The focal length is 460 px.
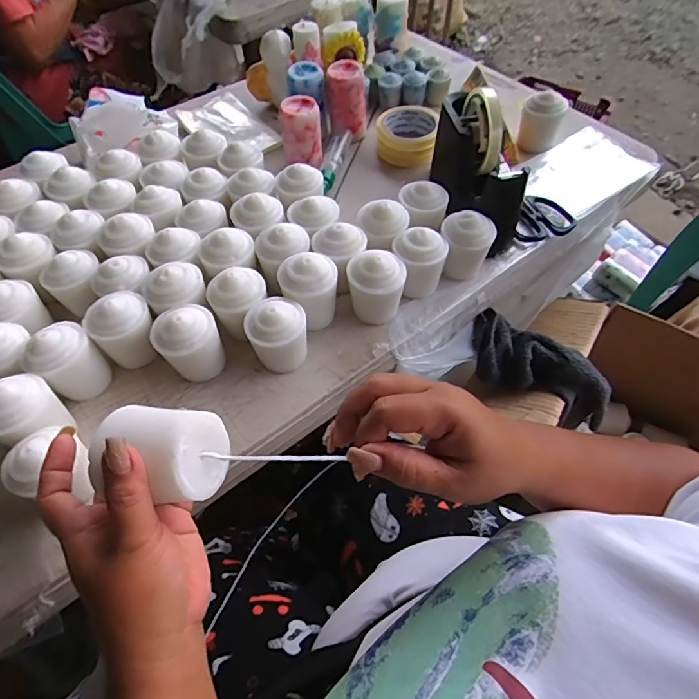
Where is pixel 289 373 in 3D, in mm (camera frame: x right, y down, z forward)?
(-60, 24, 458)

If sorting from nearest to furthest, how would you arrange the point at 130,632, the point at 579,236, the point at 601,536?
the point at 130,632
the point at 601,536
the point at 579,236

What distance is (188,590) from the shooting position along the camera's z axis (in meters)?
0.26

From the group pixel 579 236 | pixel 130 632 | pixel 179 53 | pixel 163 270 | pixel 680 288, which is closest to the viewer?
pixel 130 632

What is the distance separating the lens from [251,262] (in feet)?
1.58

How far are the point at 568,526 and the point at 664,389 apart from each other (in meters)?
0.55

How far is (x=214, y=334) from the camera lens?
16.97 inches

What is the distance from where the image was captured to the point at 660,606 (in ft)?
0.69

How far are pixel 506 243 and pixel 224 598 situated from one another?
513 millimetres

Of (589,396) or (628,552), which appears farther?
(589,396)

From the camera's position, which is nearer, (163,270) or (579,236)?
(163,270)

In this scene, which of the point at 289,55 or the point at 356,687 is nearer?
the point at 356,687

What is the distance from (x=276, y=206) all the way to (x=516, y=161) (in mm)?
352

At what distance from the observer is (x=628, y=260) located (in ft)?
3.37

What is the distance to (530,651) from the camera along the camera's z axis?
0.22 meters

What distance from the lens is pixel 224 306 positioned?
17.34 inches

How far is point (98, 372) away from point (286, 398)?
180mm

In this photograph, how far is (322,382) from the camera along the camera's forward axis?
0.45 m

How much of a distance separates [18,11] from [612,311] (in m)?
1.37

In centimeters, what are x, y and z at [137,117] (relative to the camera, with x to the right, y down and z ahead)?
(-28.6, -31.2, 61.6)

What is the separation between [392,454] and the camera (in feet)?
0.83

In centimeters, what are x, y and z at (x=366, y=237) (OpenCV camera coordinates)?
(1.8, -11.9, 48.6)

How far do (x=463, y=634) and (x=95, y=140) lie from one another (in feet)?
2.25
